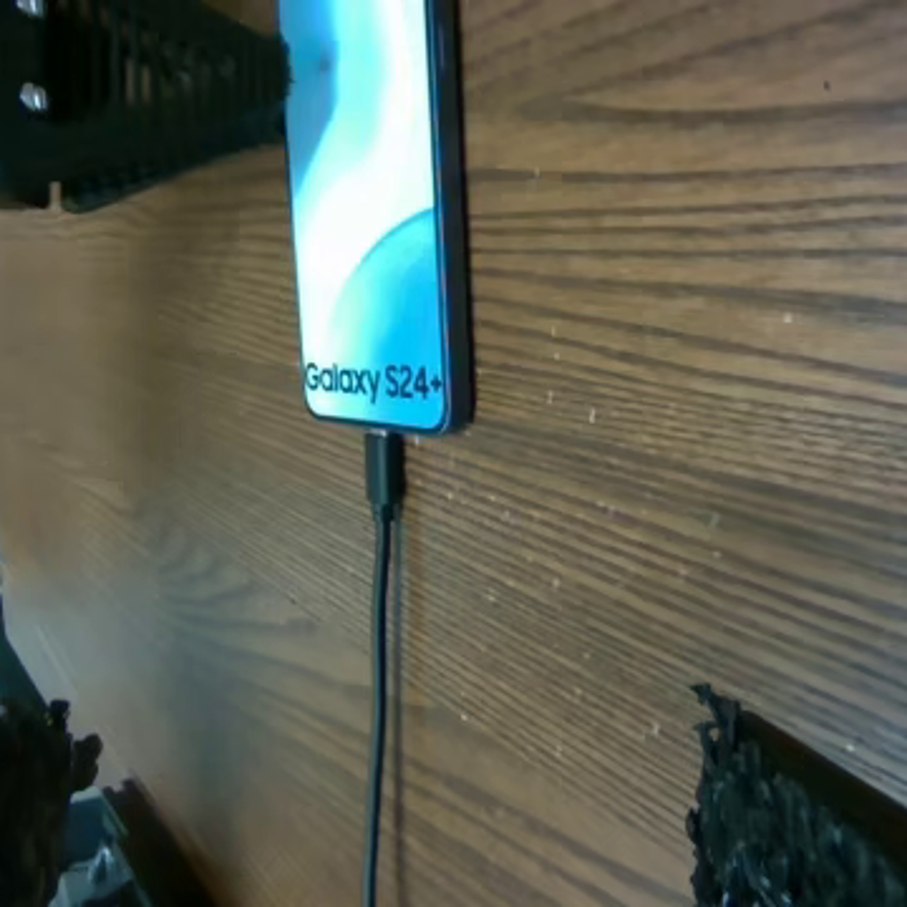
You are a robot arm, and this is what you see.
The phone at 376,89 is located 7 in from the end effector's fingertips.
